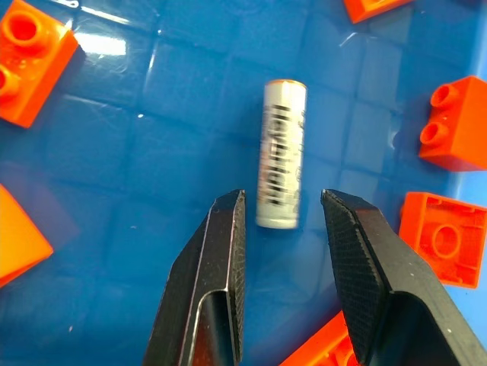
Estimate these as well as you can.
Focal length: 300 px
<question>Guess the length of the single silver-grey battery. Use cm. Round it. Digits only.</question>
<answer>5</answer>
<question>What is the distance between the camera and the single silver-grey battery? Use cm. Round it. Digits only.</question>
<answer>11</answer>
